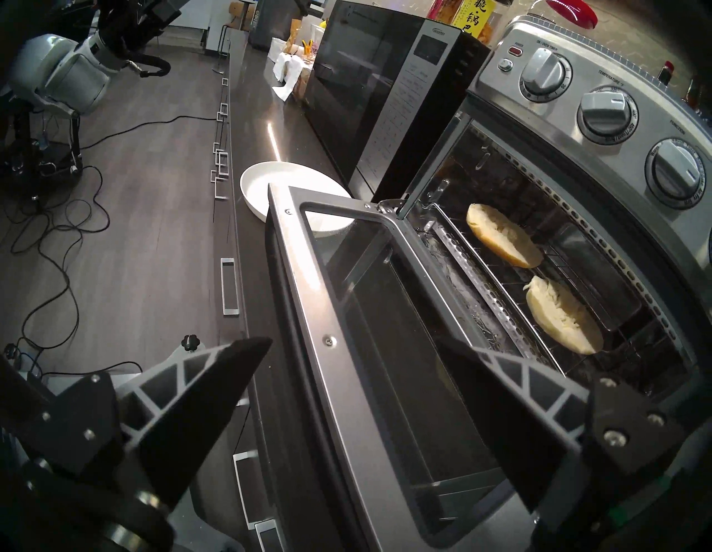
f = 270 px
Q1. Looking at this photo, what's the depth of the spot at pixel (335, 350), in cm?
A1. 19.3 cm

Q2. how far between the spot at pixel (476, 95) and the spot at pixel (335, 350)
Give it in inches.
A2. 11.8 in

